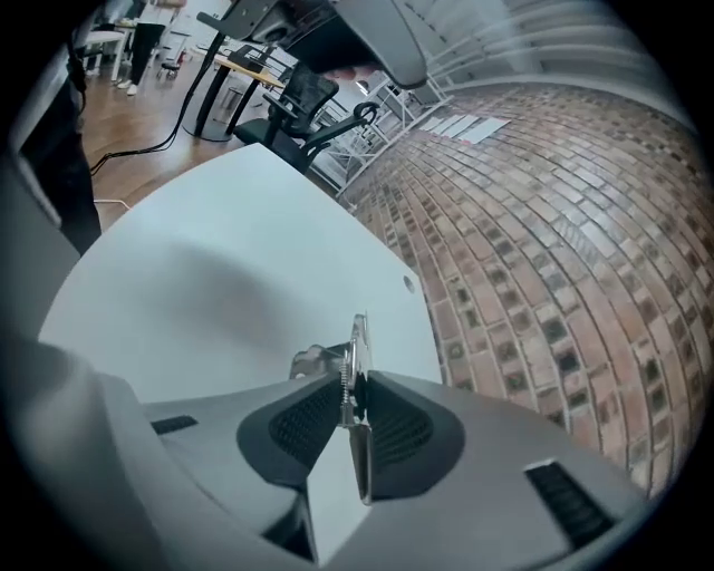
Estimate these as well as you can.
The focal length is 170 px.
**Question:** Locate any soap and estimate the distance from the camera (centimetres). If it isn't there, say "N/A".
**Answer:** N/A

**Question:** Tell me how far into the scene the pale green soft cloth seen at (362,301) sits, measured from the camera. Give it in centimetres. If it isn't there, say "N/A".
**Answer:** N/A

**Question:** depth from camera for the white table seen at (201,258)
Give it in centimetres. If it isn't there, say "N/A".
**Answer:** 12.8

